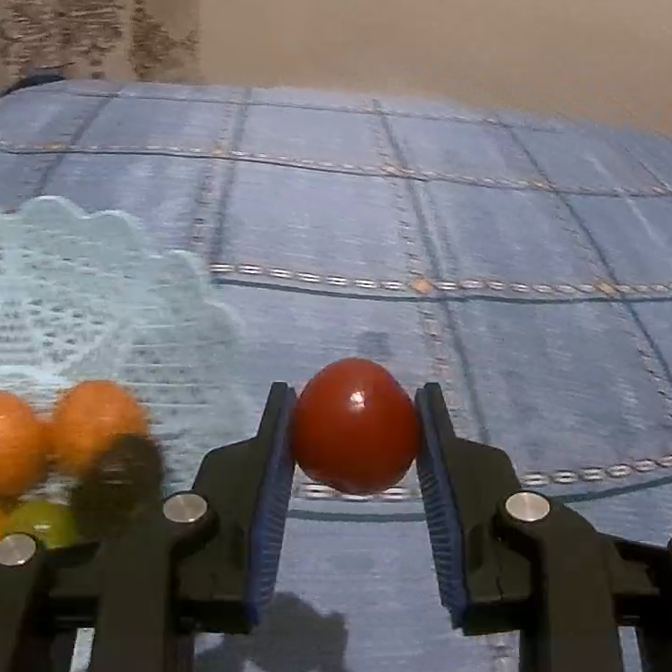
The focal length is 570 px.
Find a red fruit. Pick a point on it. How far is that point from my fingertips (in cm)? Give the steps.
Where the fingertips would meet: pixel (350, 408), depth ≈ 13.1 cm
Red fruit: pixel (354, 423), depth ≈ 10.3 cm
Ahead = object depth - fingertip depth = 10.3 - 13.1 = -2.8 cm
Right of the fingertips ≈ 0.1 cm
Down from the fingertips ≈ -0.5 cm
Distance = √(ahead² + right² + down²) = √((-2.8)² + 0.1² + (-0.5)²) = 2.8 cm
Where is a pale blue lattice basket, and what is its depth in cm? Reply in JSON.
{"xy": [42, 298], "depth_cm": 23.8}
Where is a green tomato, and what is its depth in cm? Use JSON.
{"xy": [52, 523], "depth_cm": 15.2}
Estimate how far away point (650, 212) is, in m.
0.432
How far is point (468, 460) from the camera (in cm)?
8.6
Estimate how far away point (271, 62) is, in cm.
113.9
